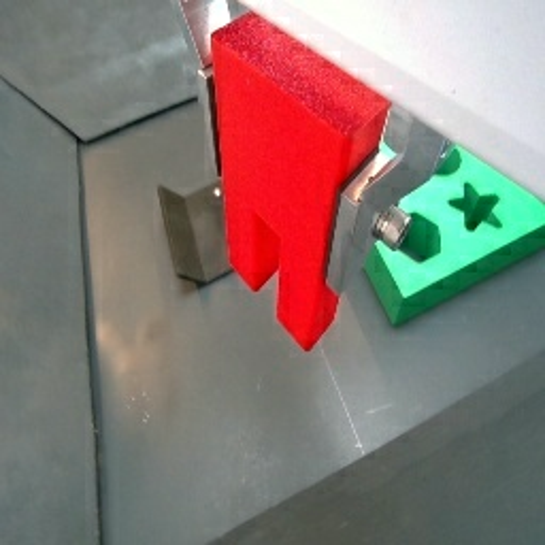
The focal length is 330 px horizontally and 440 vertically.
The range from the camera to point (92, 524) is 31 cm.
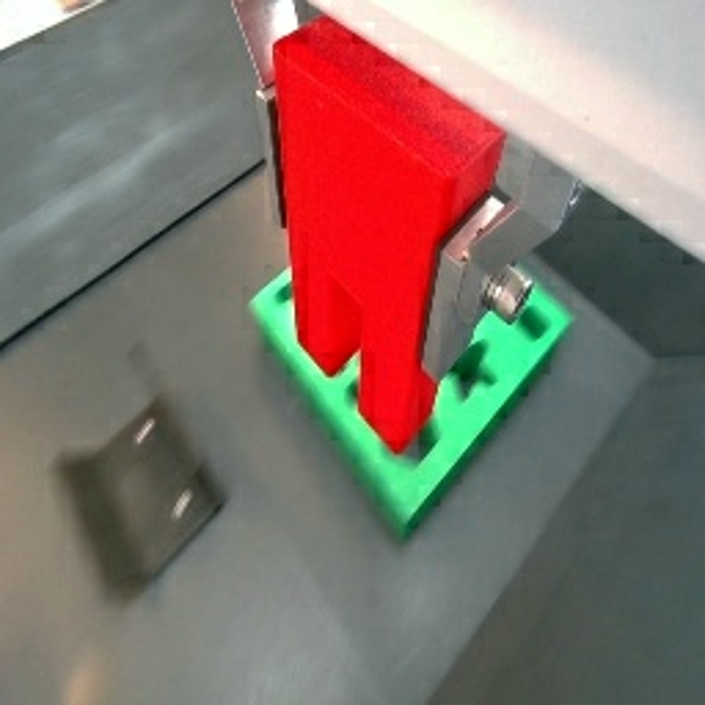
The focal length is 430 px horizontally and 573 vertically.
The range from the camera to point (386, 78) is 11 cm.
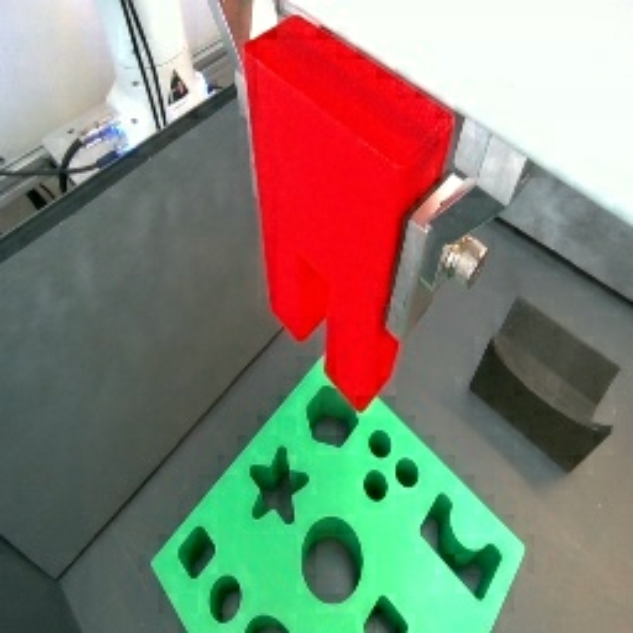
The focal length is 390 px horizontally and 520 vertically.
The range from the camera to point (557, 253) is 55 cm.
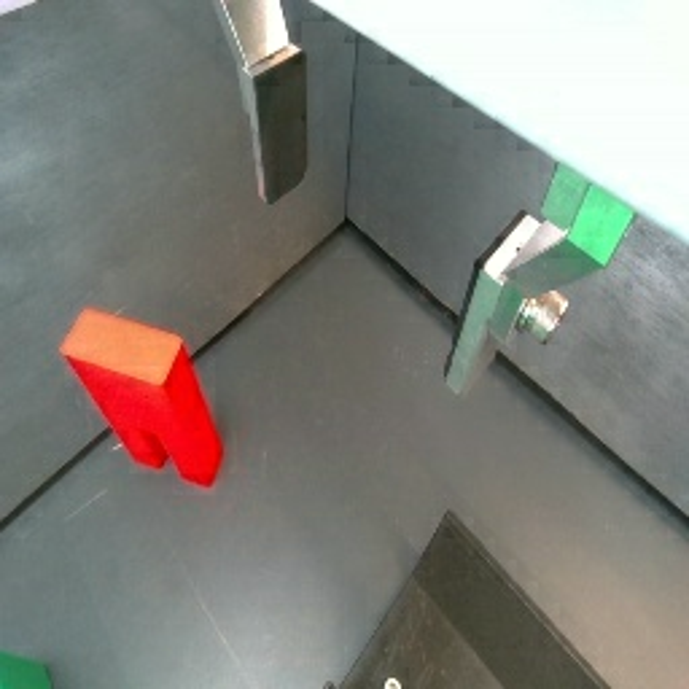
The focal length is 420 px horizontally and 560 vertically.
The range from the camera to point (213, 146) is 34 cm.
